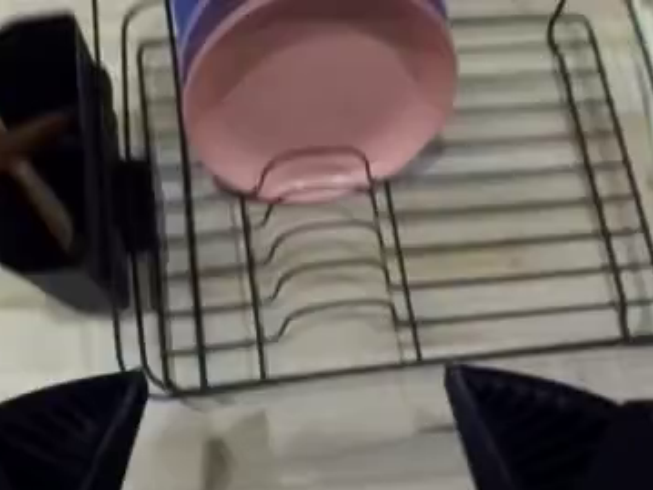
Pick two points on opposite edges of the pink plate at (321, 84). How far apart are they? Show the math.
Actual span ≈ 17.4 cm
Edge pixels: (184, 101), (452, 101)
Span in pixels = 452 - 184 = 268 px
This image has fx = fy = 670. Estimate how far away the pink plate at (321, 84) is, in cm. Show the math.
Depth = focal length × actual span / span in pixels = 670 × 17.4 / 268 = 43.5 cm
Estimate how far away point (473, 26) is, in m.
0.558
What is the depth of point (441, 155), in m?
0.524
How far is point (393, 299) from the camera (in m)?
0.489
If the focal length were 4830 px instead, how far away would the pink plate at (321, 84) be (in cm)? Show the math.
Depth = focal length × actual span / span in pixels = 4830 × 17.4 / 268 = 313.6 cm
